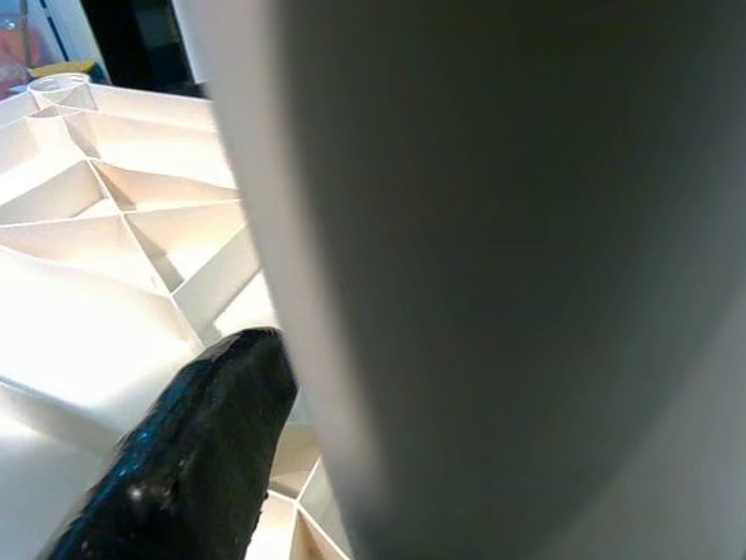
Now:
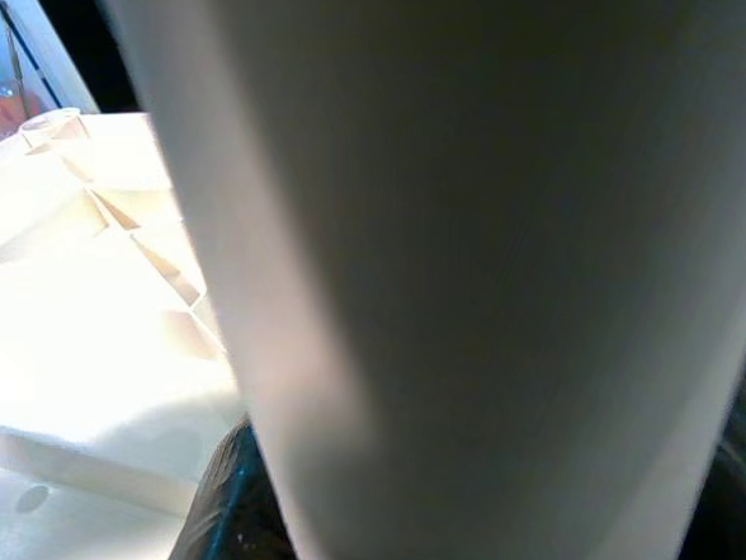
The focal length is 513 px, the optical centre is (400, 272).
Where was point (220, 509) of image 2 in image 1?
on the gripper
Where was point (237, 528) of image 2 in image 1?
on the gripper
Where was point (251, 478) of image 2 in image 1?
on the gripper
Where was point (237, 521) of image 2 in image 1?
on the gripper
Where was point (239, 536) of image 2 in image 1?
on the gripper
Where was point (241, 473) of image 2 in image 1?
on the gripper
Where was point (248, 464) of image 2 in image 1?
on the gripper
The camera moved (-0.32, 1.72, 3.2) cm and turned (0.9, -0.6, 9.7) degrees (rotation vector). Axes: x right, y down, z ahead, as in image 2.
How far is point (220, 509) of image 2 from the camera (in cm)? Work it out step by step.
Same point in image 1: it moves with the camera, so can't triangulate
Depth ≈ 6.1 cm
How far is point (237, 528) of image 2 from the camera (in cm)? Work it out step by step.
Same point in image 1: it moves with the camera, so can't triangulate
Depth ≈ 6.0 cm
